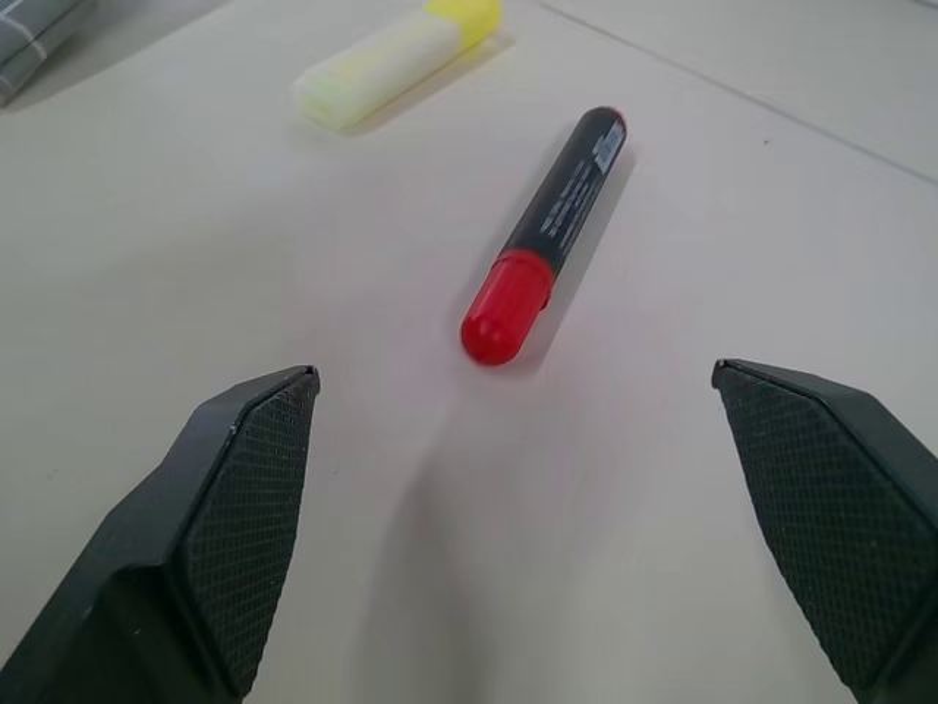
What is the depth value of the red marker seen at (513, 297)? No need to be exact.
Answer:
6 inches or so.
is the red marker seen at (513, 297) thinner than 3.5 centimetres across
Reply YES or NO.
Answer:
YES.
